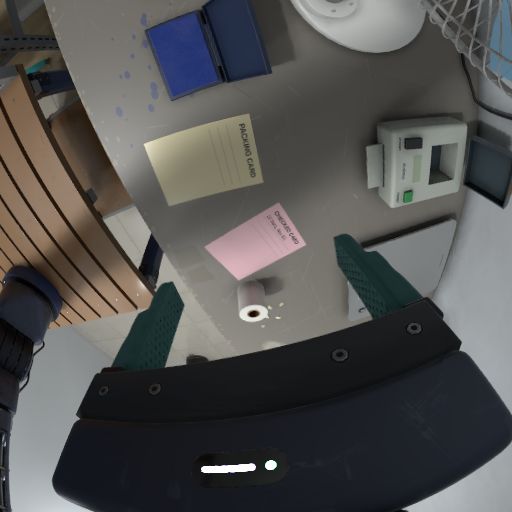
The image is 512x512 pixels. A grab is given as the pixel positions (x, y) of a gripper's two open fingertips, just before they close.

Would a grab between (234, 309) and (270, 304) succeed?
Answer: Yes

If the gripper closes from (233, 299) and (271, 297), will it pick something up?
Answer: Yes

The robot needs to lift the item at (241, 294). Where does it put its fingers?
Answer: [[233, 303], [271, 298]]

